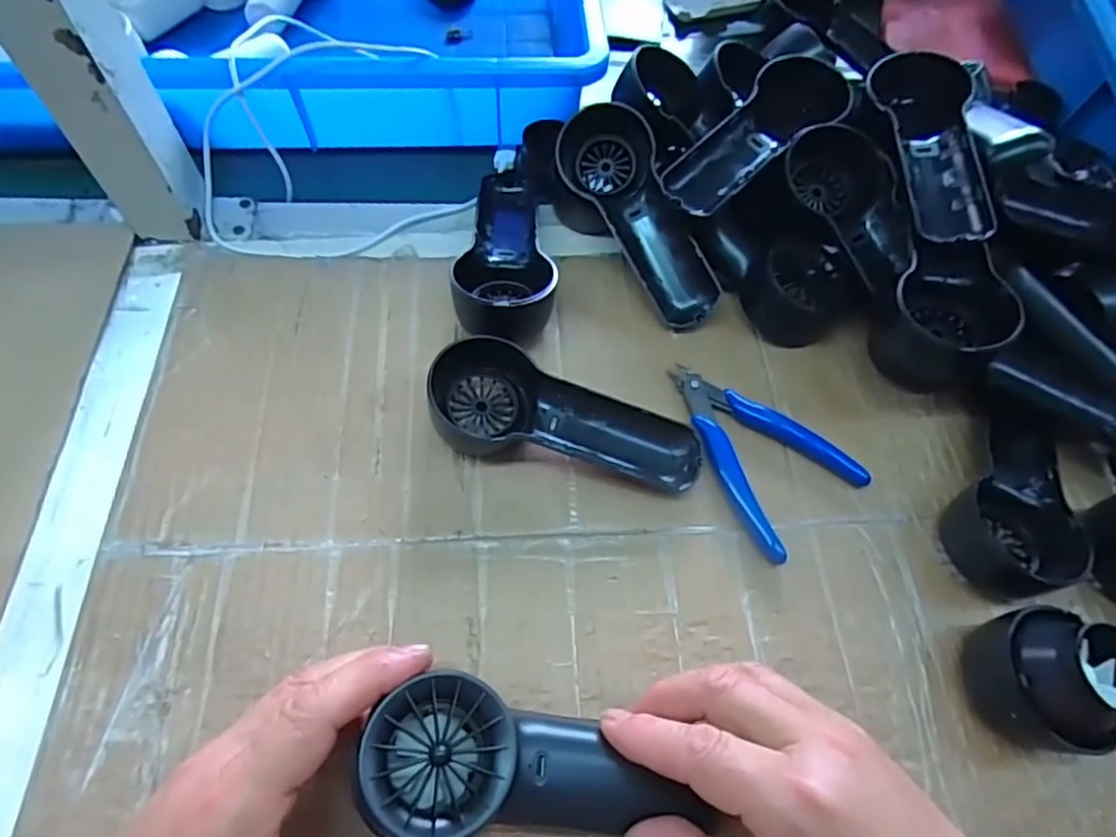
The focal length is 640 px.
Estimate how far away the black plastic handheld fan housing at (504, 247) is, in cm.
40.9
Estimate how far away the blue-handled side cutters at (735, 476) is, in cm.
36.6
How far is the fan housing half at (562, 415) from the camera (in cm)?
35.1
